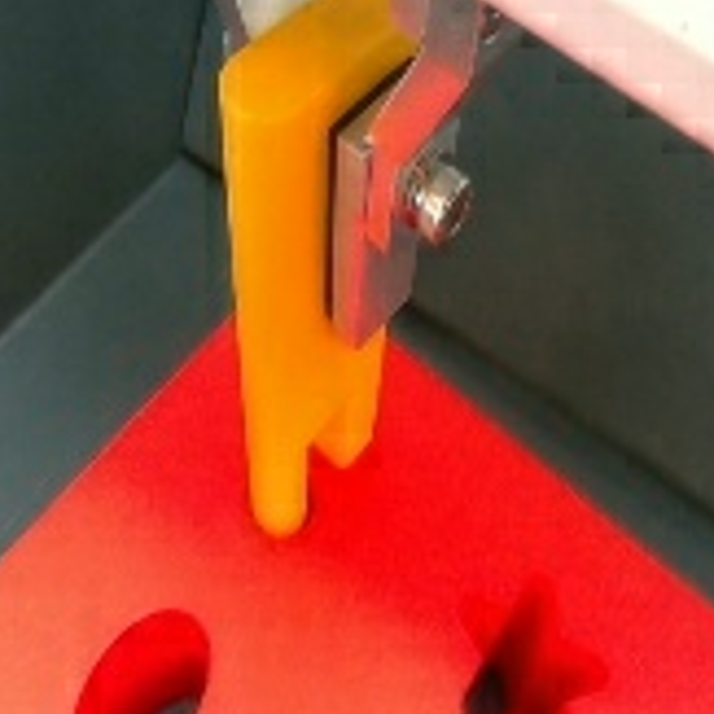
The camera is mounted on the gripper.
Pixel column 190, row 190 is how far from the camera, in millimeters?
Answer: 316 millimeters
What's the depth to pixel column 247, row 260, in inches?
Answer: 5.1 inches
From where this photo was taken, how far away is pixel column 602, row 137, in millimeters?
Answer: 256 millimeters
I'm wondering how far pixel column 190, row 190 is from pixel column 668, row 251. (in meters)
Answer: 0.200 meters
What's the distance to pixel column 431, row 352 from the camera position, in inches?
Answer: 11.0 inches
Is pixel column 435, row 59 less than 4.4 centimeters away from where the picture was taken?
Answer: no
